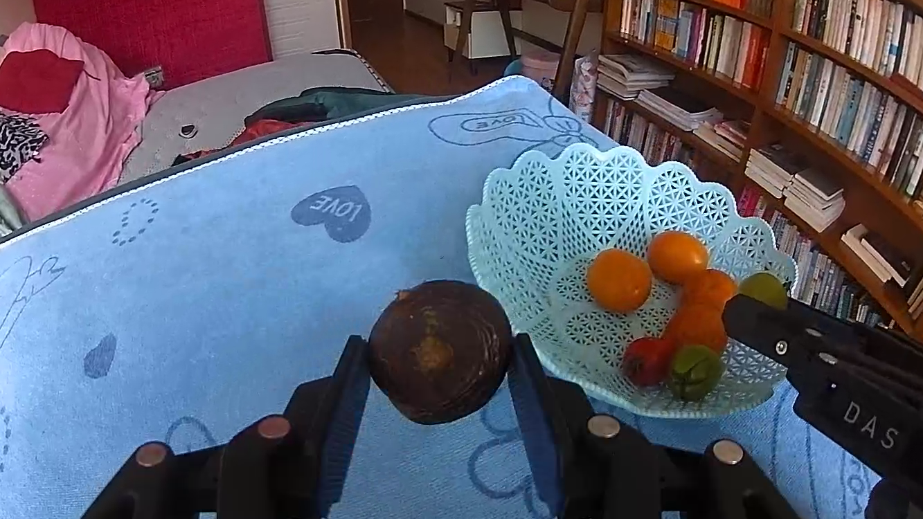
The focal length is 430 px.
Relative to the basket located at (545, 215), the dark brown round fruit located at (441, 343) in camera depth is closer.
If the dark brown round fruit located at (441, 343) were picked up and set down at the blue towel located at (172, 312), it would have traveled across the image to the left.
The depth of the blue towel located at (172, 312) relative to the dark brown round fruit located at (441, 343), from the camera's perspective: farther.
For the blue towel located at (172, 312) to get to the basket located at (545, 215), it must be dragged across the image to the right.
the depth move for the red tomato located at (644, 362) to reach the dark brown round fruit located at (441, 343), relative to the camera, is closer
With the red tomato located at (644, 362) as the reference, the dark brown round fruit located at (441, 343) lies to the left in the picture.
